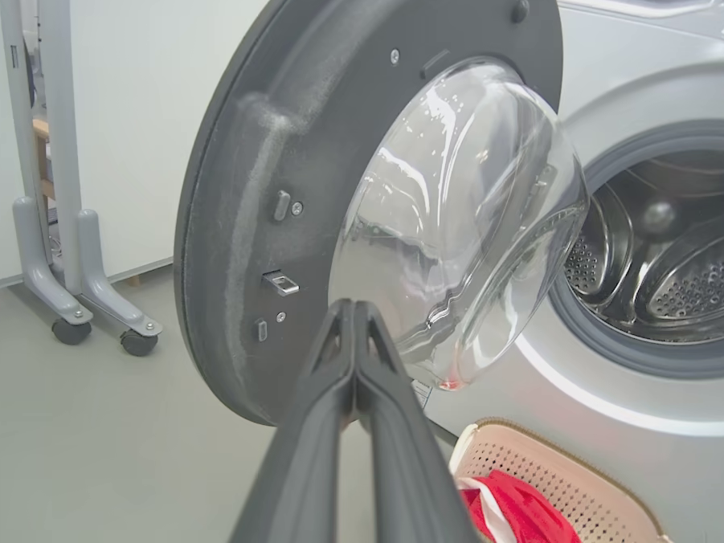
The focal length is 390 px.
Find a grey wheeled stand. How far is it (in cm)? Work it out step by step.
Position in the image: (69, 327)
Endpoints: (13, 209), (80, 341)
Span in pixels = √((80 - 13)² + (341 - 209)²) = 148 px
Actual span ≈ 28.2 cm
Depth = focal length × actual span / span in pixels = 390 × 28.2 / 148 = 74.3 cm
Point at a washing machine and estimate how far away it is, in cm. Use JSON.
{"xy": [627, 279], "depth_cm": 83.6}
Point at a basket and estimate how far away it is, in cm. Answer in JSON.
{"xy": [608, 516], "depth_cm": 57.3}
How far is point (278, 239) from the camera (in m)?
0.208
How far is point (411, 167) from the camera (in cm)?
24.6
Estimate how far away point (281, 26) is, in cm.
18.8
